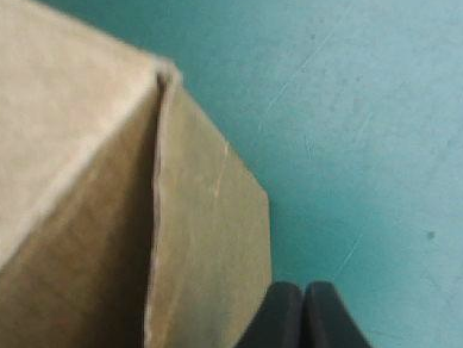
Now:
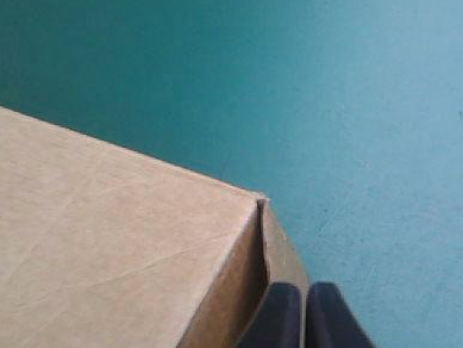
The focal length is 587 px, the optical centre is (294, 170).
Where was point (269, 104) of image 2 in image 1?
out of view
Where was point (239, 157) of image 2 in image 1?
out of view
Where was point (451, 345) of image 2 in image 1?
[460, 212]
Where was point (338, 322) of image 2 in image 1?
on the gripper
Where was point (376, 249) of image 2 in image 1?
[376, 91]
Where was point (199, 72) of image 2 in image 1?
out of view
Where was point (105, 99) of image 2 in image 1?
out of view
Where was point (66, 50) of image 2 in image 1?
out of view
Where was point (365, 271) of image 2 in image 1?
[360, 118]
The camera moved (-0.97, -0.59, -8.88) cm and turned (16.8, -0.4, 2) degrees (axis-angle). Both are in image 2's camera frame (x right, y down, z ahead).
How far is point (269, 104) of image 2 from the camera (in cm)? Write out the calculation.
In image 1: out of view, so can't triangulate
Depth by eye ≈ 42.6 cm
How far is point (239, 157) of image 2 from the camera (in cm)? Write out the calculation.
In image 1: out of view, so can't triangulate
Depth by eye ≈ 41.3 cm
